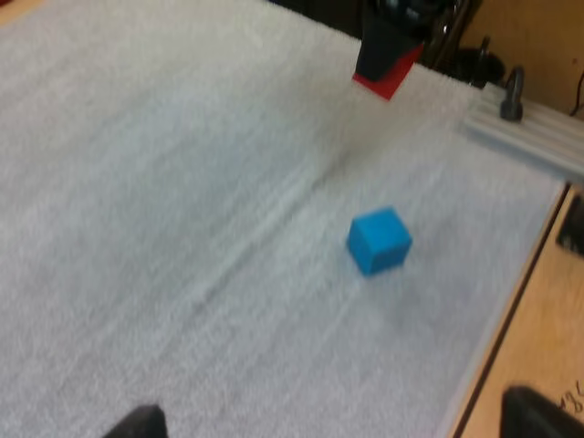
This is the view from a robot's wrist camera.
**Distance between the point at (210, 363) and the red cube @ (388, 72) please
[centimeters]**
26.7

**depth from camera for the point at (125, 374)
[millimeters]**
427

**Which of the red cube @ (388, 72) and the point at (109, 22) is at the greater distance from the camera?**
point at (109, 22)

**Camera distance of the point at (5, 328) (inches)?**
17.4

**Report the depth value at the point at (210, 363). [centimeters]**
43.7

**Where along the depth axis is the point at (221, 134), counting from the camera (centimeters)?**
58.8

